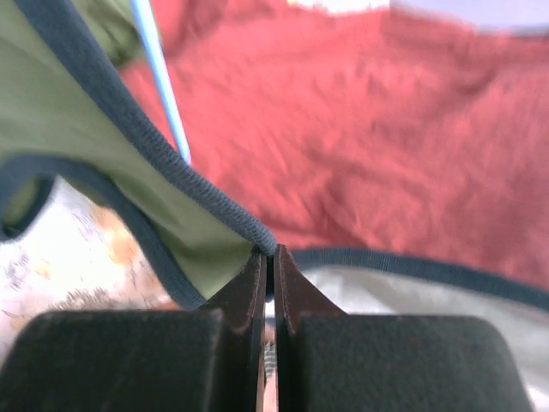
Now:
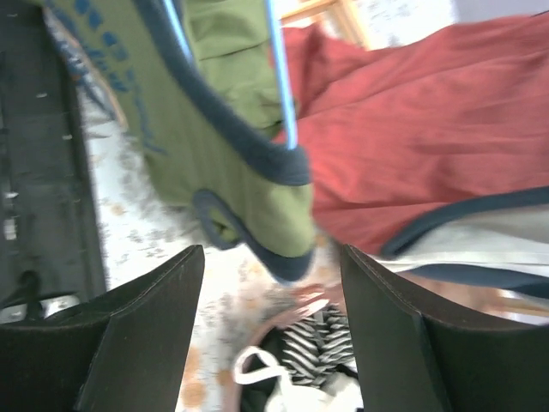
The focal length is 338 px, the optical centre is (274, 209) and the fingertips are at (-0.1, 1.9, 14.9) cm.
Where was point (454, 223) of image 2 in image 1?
[326, 271]
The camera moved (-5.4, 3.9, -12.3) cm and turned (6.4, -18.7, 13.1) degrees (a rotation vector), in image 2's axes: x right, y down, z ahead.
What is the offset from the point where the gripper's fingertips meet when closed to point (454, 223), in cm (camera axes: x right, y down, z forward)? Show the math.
Same point in image 1: (326, 271)
Lens distortion: small
Without the rotation = (326, 271) rotated by (-6.4, 18.7, -13.1) degrees = (472, 292)
Disparity in y = 292 - 223 = 69 px
Pixels from centre = 292 - 209 = 83 px
Depth = (focal length × move down - pixels from centre × move ahead) / disparity = (338 × 3.9 - 83 × (-12.3)) / 69 = (1318.2 - (-1020.9)) / 69 = 2339.1 / 69 = 33.9 cm
Right of the camera = (x - centre x) × depth / focal length = (454 - 274) × 33.9 / 338 = 18.1 cm
Down from the camera = (y - centre y) × depth / focal length = (223 - 209) × 33.9 / 338 = 1.4 cm
From the fingertips = (right, down, depth) - fingertips = (18.1, 1.4, 33.9) - (-0.1, 1.9, 14.9) = (18.2, -0.5, 19.0) cm
Would the fingertips close on that exact spot? no
